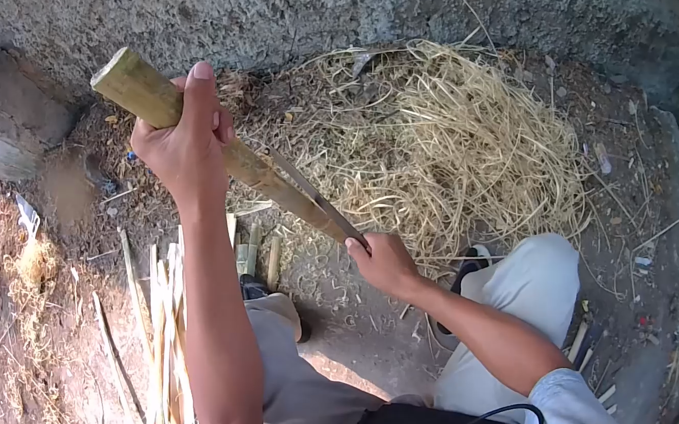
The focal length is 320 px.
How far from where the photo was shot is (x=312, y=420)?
13.83 inches

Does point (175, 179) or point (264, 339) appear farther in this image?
point (264, 339)

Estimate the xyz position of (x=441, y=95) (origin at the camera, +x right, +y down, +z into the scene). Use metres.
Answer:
(0.297, -0.324, 0.816)

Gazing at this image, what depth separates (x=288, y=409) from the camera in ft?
1.092

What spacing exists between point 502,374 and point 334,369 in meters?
0.510

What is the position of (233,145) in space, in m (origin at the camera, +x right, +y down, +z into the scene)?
(-0.101, -0.065, 0.285)

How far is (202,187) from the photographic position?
0.231 m

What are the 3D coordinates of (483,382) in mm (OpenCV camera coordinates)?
(219, 242, 374)

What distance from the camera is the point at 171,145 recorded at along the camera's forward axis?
8.28 inches

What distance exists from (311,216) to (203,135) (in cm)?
31.5

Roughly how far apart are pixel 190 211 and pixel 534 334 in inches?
16.21

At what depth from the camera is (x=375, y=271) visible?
0.441 meters

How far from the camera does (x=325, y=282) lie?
82.0 centimetres

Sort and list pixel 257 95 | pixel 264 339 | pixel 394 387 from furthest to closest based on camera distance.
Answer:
pixel 257 95 > pixel 394 387 > pixel 264 339

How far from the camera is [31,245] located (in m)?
0.830

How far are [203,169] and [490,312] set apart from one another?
14.83 inches

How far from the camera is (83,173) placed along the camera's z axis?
0.893 meters

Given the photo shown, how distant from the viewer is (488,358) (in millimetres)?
337

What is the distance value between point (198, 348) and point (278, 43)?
0.961 m

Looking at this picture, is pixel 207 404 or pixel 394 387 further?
pixel 394 387

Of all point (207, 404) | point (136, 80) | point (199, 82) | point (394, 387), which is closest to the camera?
point (136, 80)

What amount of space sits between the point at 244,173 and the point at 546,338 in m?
0.424
